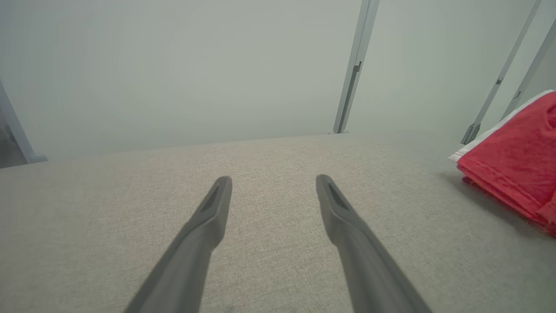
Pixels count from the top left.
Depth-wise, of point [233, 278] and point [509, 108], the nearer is point [233, 278].
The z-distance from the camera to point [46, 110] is 521 mm.
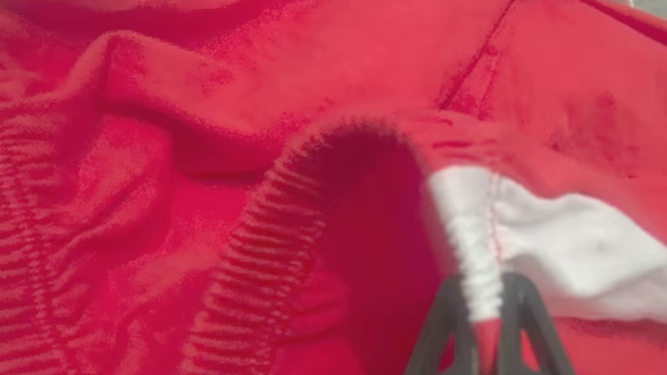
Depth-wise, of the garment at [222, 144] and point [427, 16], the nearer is the garment at [222, 144].
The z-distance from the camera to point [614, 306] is 128 mm.
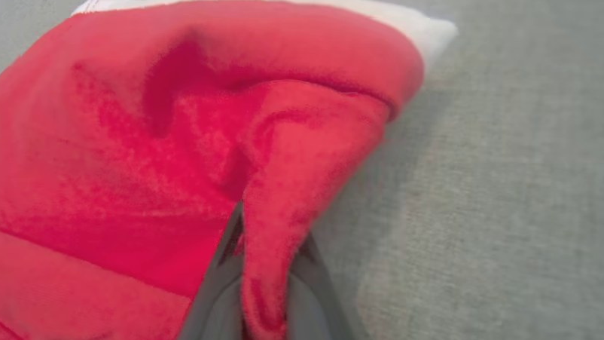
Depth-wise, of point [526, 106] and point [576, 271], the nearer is point [576, 271].
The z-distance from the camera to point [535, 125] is 125 mm.
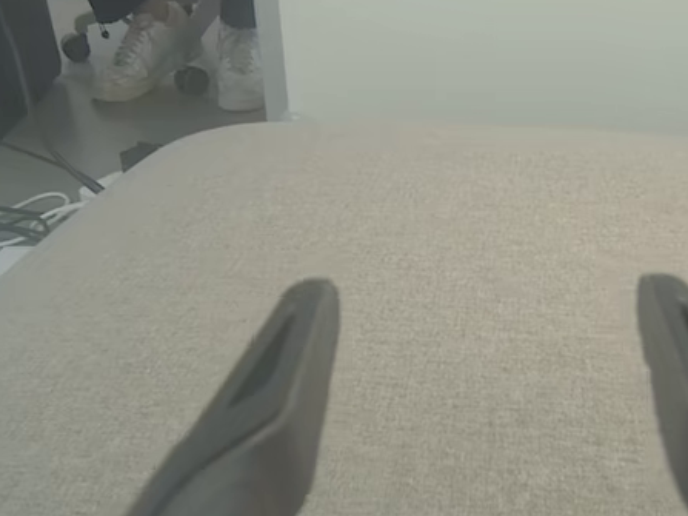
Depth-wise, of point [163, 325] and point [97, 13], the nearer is point [163, 325].
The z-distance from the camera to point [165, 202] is 499 mm.
